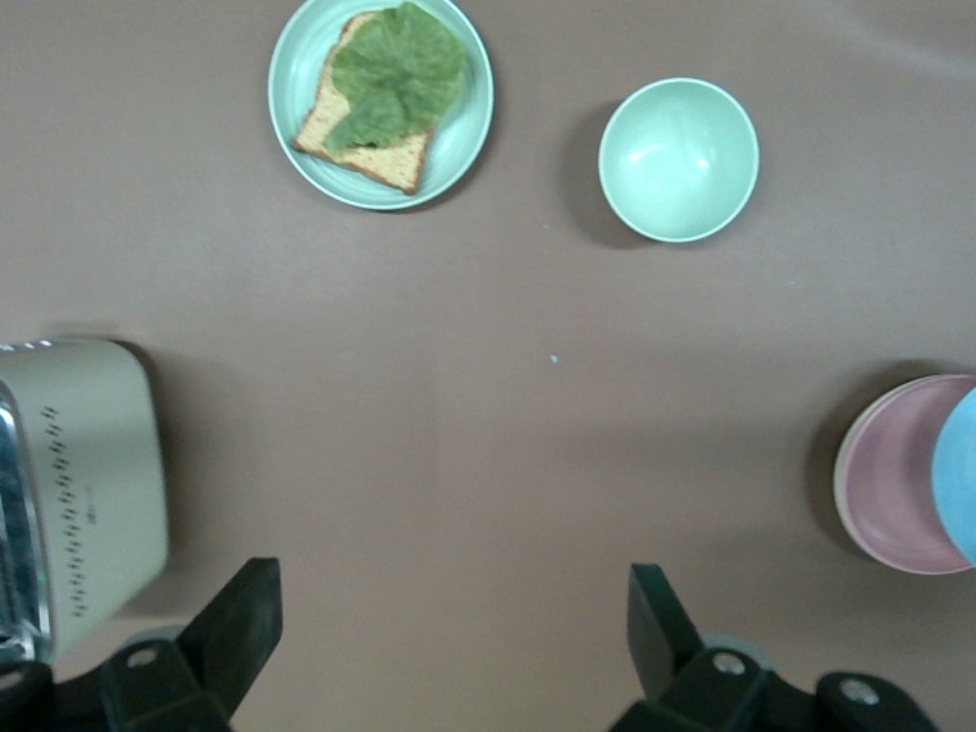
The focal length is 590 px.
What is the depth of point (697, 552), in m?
0.600
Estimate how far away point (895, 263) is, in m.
0.561
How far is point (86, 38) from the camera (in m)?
0.534
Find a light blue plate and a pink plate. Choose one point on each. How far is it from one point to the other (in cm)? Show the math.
Light blue plate: at (313, 29), depth ≈ 52.2 cm
Pink plate: at (882, 471), depth ≈ 54.9 cm
Difference across the image ≈ 65.9 cm
Depth difference = 54.9 - 52.2 = 2.7 cm
Straight-line distance = sqrt(difference across the image^2 + depth difference^2) = sqrt(65.9^2 + 2.7^2) = 66.0 cm
